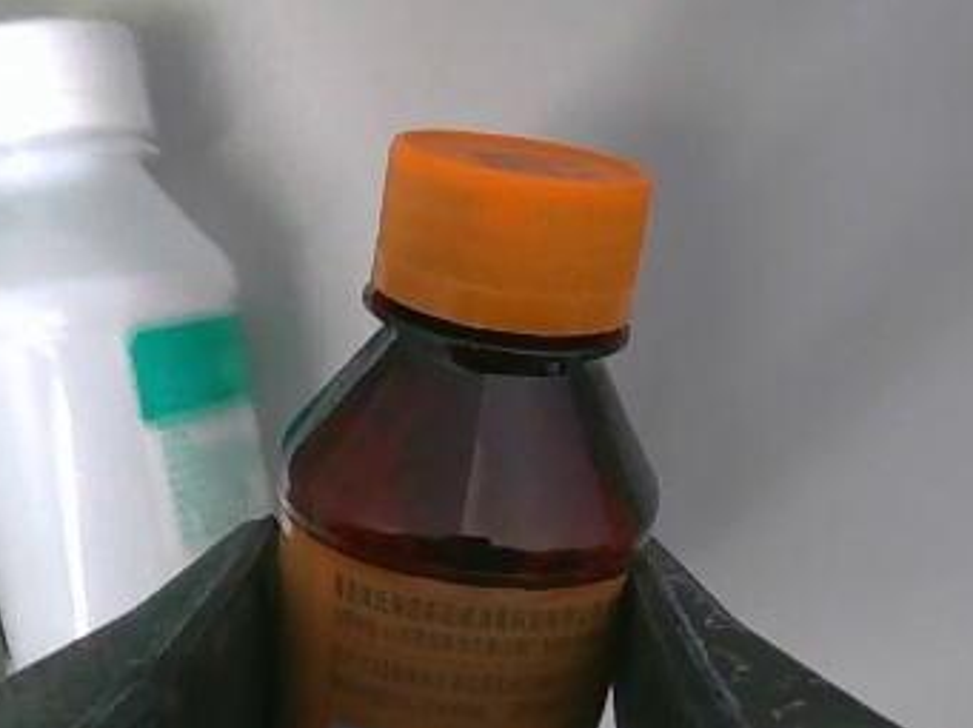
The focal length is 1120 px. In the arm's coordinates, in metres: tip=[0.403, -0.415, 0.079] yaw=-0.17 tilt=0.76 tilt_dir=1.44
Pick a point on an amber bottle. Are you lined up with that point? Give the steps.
Amber bottle: pixel (466, 495)
Going straight down, the gripper lands at: (453, 548)
Gap right in the picture ≈ 0.005 m
Gap up in the picture ≈ 0.014 m
Picture right, in the arm's axes = (cos(yaw), sin(yaw)) = (cos(-0.17), sin(-0.17)) = (0.986, -0.169)
Picture up, in the arm's axes = (-sin(yaw), cos(yaw)) = (0.169, 0.986)
Move = gap right · picture right + gap up · picture up = 0.005 · (0.986, -0.169) + 0.014 · (0.169, 0.986) = (0.007, 0.013) m
Target = tip + move = (0.403, -0.415) + (0.007, 0.013) = (0.410, -0.402) m
Length of the move = √(0.007² + 0.013²) = 0.015 m
Lined up (within 0.02 m)? 0.015 < 0.02, so yes
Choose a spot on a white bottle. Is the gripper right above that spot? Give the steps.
White bottle: pixel (81, 309)
Going straight down, the gripper lands at: (453, 548)
Gap right in the picture ≈ -0.054 m
Gap up in the picture ≈ 0.031 m
Picture right, in the arm's axes = (cos(yaw), sin(yaw)) = (cos(-0.17), sin(-0.17)) = (0.986, -0.169)
Picture up, in the arm's axes = (-sin(yaw), cos(yaw)) = (0.169, 0.986)
Move = gap right · picture right + gap up · picture up = -0.054 · (0.986, -0.169) + 0.031 · (0.169, 0.986) = (-0.048, 0.040) m
Target = tip + move = (0.403, -0.415) + (-0.048, 0.040) = (0.355, -0.375) m
Length of the move = √((-0.048)² + 0.040²) = 0.062 m
Lined up (within 0.02 m)? 0.062 ≥ 0.02, so no
